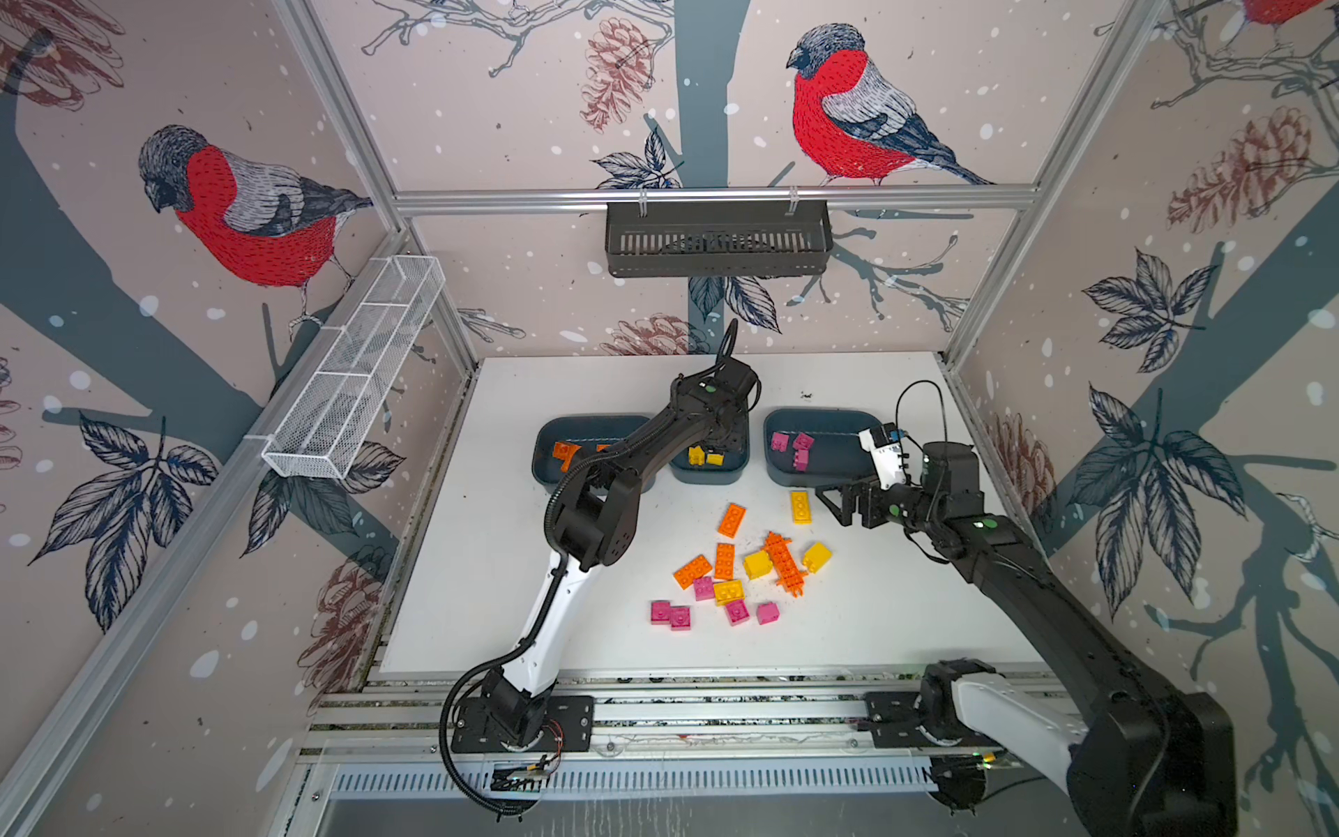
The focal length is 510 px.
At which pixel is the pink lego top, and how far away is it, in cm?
(803, 443), 106.1 cm
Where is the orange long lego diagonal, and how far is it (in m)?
(699, 567), 0.899 m
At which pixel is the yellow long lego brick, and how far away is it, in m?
(800, 502), 0.984 m
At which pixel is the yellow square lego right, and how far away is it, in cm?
(815, 557), 89.7 cm
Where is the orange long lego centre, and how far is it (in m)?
(726, 556), 0.910 m
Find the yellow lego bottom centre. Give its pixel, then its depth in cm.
(731, 591), 87.2 cm
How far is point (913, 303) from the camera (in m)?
1.182
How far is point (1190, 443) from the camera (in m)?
0.668
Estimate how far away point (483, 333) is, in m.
1.234
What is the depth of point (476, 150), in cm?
92.0
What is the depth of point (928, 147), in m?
0.921
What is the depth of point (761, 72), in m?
0.838
